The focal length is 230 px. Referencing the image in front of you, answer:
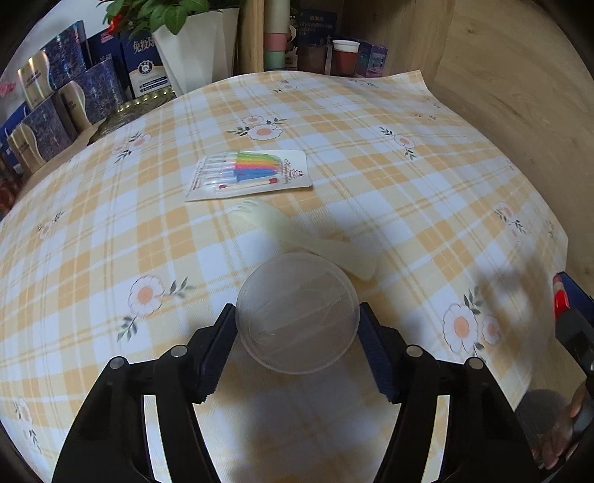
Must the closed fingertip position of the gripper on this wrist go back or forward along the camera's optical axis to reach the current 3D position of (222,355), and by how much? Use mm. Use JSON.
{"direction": "back", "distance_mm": 43}

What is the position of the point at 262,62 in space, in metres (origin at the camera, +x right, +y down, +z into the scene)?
(-0.060, -0.335, 0.314)

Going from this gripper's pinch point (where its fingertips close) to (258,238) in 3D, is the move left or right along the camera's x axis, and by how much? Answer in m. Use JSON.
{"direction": "left", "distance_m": 0.026}

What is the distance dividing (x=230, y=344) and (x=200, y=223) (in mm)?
101

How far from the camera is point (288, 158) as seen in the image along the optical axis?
0.210 m

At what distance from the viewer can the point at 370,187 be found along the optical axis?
0.196 meters

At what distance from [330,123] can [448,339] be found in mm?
268

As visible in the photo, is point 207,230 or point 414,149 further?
point 414,149

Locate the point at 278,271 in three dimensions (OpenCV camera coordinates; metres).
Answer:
(-0.009, 0.013, 0.127)

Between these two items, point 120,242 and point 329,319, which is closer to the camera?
point 329,319

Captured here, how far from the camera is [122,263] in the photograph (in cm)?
14.1

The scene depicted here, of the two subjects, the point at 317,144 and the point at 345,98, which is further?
the point at 345,98

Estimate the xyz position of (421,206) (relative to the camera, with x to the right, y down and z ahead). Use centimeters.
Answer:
(11.8, -3.9, 19.0)

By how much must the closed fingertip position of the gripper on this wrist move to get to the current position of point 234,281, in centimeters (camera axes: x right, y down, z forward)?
(-3.9, -1.3, 1.1)

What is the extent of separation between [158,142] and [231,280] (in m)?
0.221

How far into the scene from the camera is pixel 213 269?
145 millimetres

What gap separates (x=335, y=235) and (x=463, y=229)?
5.41 inches

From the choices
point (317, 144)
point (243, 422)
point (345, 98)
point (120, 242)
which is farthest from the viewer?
point (345, 98)

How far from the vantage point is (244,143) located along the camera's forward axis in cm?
22.4

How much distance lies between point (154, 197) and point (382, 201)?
0.675ft

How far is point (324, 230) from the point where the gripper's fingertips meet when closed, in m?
0.064

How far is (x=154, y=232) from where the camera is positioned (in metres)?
0.158

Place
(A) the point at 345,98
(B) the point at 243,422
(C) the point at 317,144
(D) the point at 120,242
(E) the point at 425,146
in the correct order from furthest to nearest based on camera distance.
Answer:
(A) the point at 345,98
(E) the point at 425,146
(C) the point at 317,144
(D) the point at 120,242
(B) the point at 243,422

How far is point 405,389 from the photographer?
60 mm

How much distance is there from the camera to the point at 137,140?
235mm

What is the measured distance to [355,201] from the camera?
0.185 m

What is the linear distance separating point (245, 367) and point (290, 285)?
0.054m
